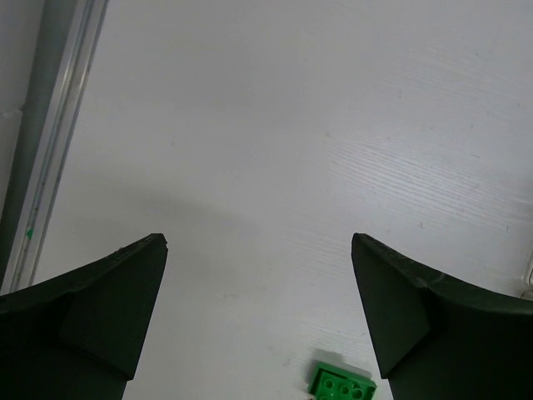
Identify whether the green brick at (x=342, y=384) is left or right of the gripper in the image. Right.
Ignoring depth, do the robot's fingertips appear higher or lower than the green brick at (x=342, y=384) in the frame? Higher.
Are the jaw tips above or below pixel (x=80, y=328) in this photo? Above.
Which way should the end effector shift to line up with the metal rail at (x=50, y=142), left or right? Left.
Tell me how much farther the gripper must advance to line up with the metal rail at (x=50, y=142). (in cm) 19.9 centimetres.
